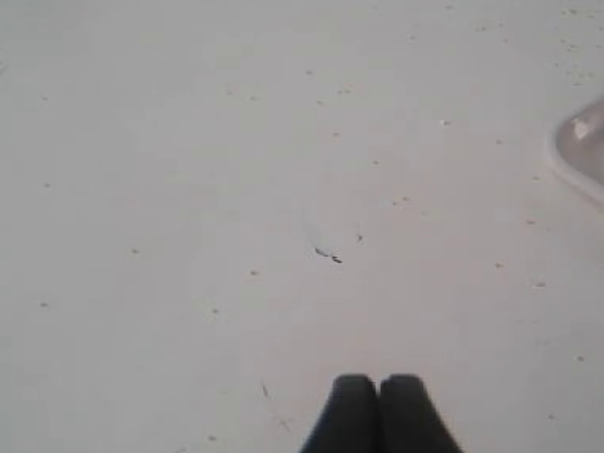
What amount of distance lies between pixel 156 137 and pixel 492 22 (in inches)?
8.05

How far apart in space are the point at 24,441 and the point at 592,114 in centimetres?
28.4

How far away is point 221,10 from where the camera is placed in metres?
0.50

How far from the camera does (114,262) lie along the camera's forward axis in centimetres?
34.2

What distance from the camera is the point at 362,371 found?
0.931 feet

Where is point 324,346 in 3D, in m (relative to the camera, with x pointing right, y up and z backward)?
(0.008, -0.045, -0.294)

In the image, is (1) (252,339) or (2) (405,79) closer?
(1) (252,339)

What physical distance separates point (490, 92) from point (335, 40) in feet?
0.34

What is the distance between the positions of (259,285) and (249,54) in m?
0.18

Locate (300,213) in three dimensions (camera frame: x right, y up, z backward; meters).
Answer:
(-0.001, 0.006, -0.351)

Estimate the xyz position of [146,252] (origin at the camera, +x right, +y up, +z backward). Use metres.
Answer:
(-0.067, -0.011, -0.344)

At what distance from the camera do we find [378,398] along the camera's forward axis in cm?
10.8

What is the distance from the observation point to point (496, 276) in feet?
1.01

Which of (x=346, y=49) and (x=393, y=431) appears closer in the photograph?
(x=393, y=431)

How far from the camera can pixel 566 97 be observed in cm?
39.0

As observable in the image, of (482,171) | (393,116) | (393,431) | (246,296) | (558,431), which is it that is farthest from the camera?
(393,116)

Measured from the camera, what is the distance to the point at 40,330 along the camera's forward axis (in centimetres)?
31.9

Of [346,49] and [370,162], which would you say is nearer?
[370,162]

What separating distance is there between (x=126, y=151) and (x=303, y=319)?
149 millimetres

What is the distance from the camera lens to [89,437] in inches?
11.00

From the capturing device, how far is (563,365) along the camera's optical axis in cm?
27.5

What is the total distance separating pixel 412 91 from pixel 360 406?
32.6 cm

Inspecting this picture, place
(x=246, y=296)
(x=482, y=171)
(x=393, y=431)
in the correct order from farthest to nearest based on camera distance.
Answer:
1. (x=482, y=171)
2. (x=246, y=296)
3. (x=393, y=431)
